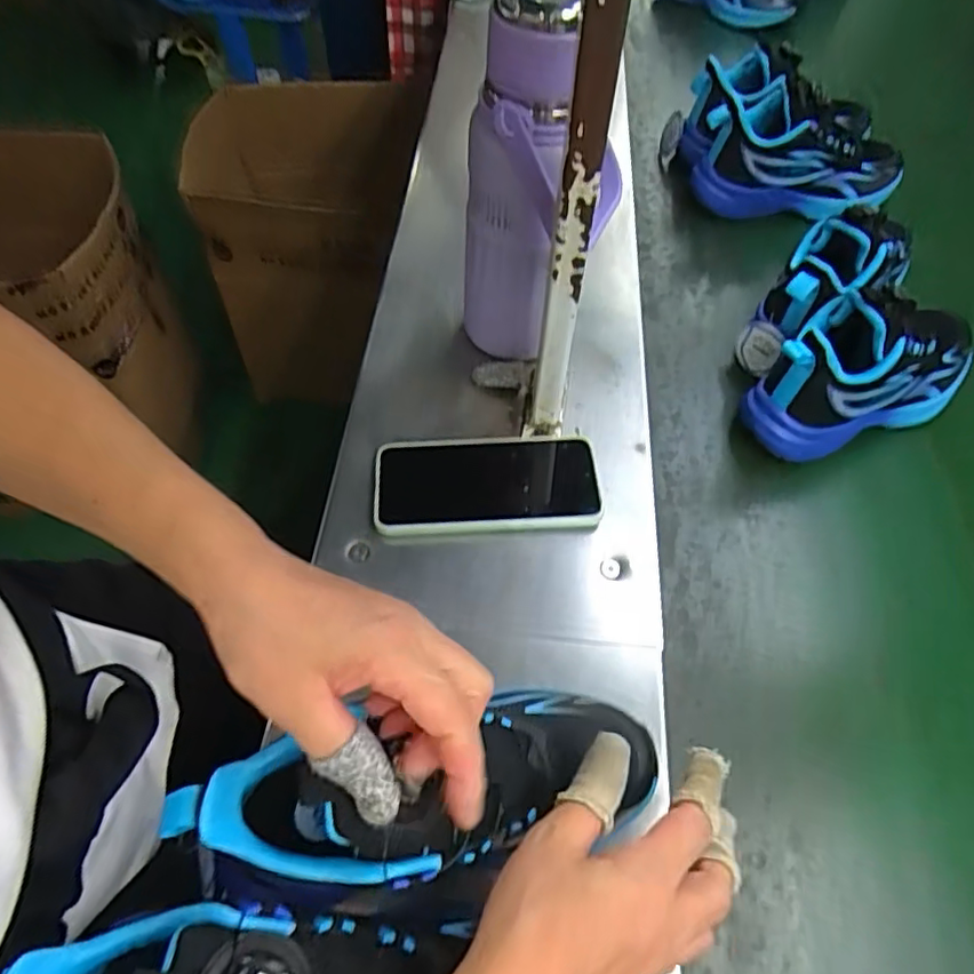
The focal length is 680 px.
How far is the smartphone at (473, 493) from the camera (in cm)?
50.7
